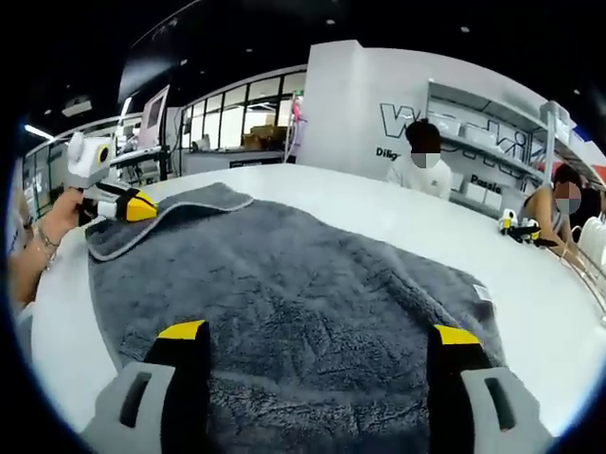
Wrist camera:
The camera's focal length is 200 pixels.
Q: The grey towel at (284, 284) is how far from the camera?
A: Approx. 17.4 cm.
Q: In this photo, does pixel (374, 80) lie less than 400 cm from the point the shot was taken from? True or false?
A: True.
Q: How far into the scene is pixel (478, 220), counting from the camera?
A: Approx. 53.7 cm.
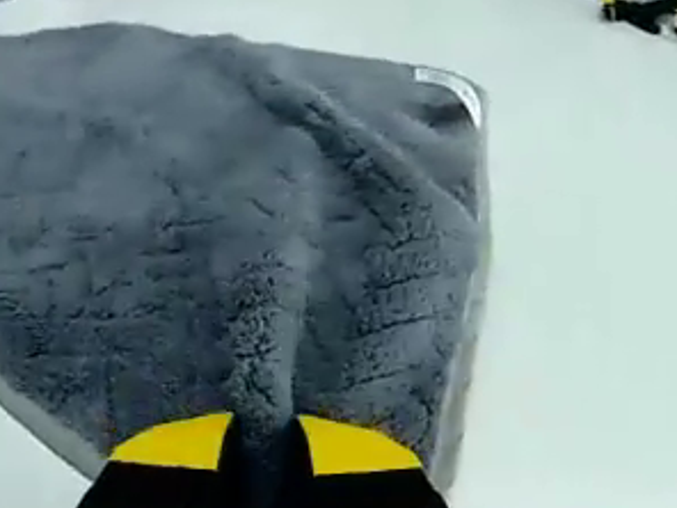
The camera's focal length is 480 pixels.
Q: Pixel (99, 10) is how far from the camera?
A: Approx. 53.7 cm.
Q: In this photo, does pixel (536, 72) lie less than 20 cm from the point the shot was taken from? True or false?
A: False.
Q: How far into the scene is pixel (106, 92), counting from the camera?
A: Approx. 28.6 cm.
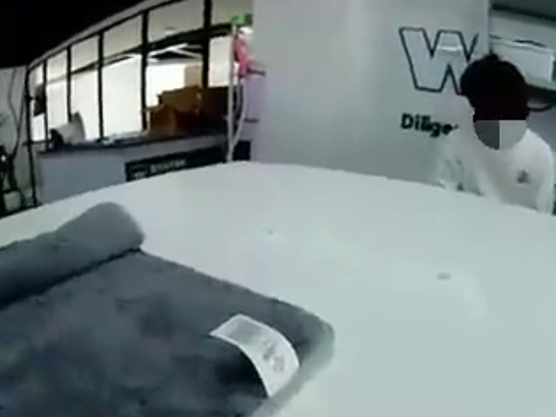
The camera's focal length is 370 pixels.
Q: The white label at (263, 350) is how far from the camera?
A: Approx. 19.0 cm.
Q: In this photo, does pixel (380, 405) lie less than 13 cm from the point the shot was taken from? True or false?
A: False.
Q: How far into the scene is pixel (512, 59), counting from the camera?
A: Approx. 178.5 cm.
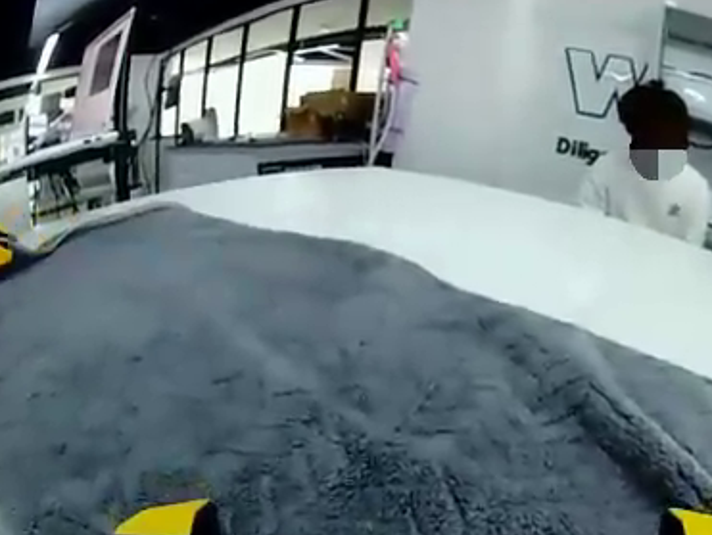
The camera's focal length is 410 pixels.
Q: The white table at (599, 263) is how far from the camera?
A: Approx. 41.9 cm.
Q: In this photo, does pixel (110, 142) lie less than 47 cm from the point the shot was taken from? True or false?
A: False.
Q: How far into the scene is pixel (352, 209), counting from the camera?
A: Approx. 57.7 cm.
